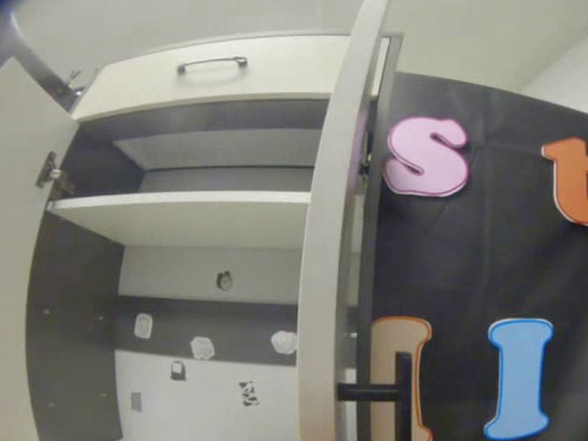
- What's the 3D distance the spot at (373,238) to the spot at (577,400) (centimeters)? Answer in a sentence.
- The segment joining the spot at (373,238) and the spot at (577,400) has a length of 69.2 centimeters.
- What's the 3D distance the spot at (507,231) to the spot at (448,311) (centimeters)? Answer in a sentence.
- The segment joining the spot at (507,231) and the spot at (448,311) has a length of 24.6 centimeters.
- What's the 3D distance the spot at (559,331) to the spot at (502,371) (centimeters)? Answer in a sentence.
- The segment joining the spot at (559,331) and the spot at (502,371) has a length of 17.0 centimeters.
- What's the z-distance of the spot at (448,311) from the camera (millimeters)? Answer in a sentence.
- The distance from the camera to the spot at (448,311) is 724 millimeters.
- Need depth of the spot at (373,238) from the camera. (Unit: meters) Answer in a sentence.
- Along the camera's viewing axis, the spot at (373,238) is 0.417 meters out.
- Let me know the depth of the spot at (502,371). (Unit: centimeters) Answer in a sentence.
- Measured from the camera, the spot at (502,371) is 65.7 centimeters away.
